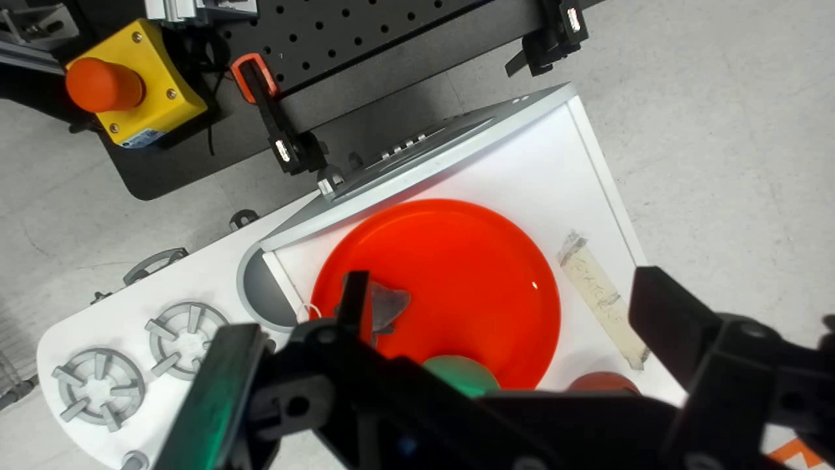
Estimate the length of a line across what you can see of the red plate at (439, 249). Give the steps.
Real size ≈ 17.2 cm
Edges: (331, 253), (559, 315)
Size in the image = √((559 - 331)² + (315 - 253)²) = 236 px
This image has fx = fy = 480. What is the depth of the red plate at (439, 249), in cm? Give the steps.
Depth = focal length × real size / size in the image = 480 × 17.2 / 236 = 35.0 cm
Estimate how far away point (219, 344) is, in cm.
11.0
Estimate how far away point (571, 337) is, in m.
0.38
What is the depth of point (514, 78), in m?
1.09
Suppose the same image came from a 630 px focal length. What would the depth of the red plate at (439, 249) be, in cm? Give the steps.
Depth = focal length × real size / size in the image = 630 × 17.2 / 236 = 45.9 cm
